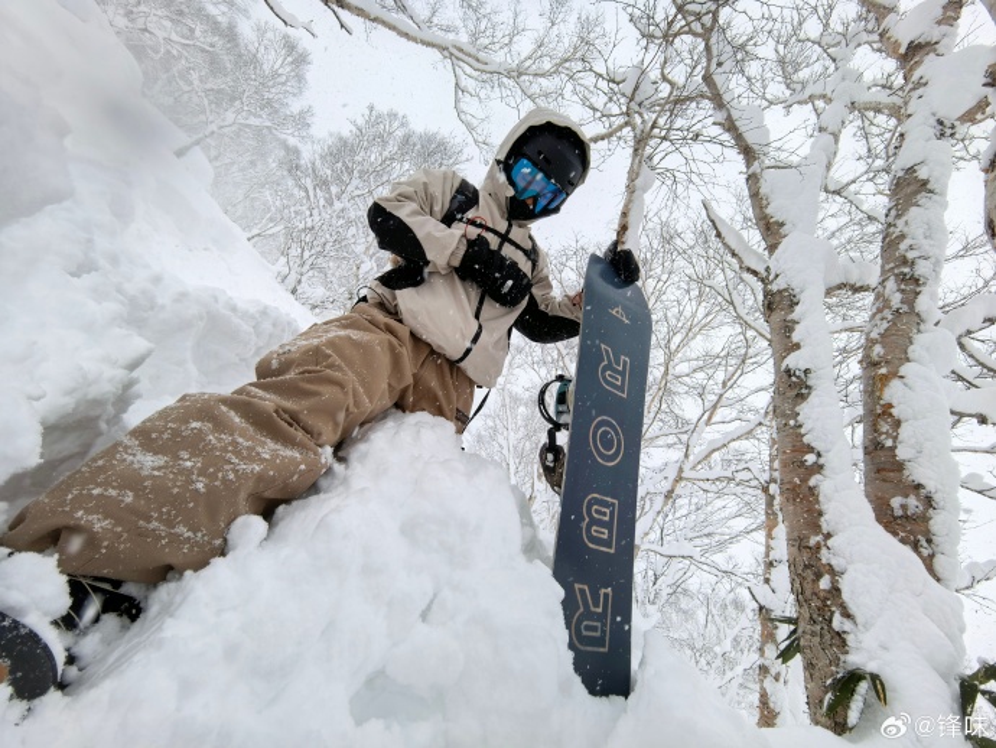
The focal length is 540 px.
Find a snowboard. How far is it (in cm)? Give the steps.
Pixel: (605, 481)
Opposite edges: (592, 693), (605, 260)
Apparent size = sqrt((605 - 592)^2 + (693 - 260)^2) = 433 px
Real size ≈ 121.2 cm
Distance from the camera = focal length * real size / apparent size = 540 * 121.2 / 433 = 151.2 cm
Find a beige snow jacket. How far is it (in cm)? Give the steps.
Pixel: (445, 250)
Opposite edges: (453, 172), (491, 386)
Apparent size = sqrt((491 - 453)^2 + (386 - 172)^2) = 217 px
Real size ≈ 67.2 cm
Distance from the camera = focal length * real size / apparent size = 540 * 67.2 / 217 = 167.2 cm
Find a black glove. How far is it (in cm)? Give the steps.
Pixel: (494, 273)
Opposite edges: (465, 251), (524, 298)
Apparent size = sqrt((524 - 465)^2 + (298 - 251)^2) = 75 px
Real size ≈ 23.1 cm
Distance from the camera = focal length * real size / apparent size = 540 * 23.1 / 75 = 166.3 cm
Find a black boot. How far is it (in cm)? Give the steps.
Pixel: (97, 602)
Opposite edges: (57, 621), (140, 602)
Apparent size = sqrt((140 - 57)^2 + (621 - 602)^2) = 85 px
Real size ≈ 16.0 cm
Distance from the camera = focal length * real size / apparent size = 540 * 16.0 / 85 = 101.6 cm
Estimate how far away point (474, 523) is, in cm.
129.3
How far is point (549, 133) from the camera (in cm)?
183.4
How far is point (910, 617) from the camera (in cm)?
125.7
